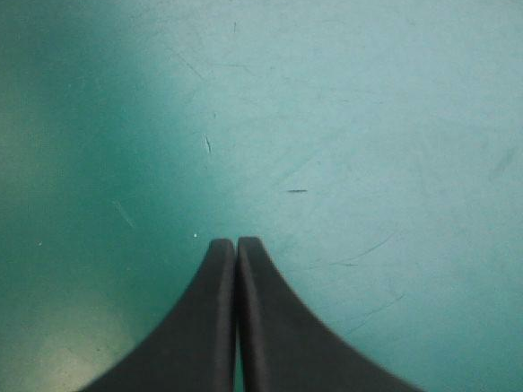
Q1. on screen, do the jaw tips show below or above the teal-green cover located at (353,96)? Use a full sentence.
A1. In the image, the jaw tips are below the teal-green cover located at (353,96).

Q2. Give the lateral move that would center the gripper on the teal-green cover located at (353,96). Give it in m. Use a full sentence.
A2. The horizontal offset in the image from the tool tip to the teal-green cover located at (353,96) is 0.06 metres to the right.

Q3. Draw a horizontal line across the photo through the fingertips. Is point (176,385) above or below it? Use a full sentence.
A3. Point (176,385) appears below the fingertips in the photo.

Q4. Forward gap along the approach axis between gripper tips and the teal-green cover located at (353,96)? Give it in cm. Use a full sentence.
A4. The forward distance from the fingertips along the approach axis to the teal-green cover located at (353,96) is 12 centimetres.

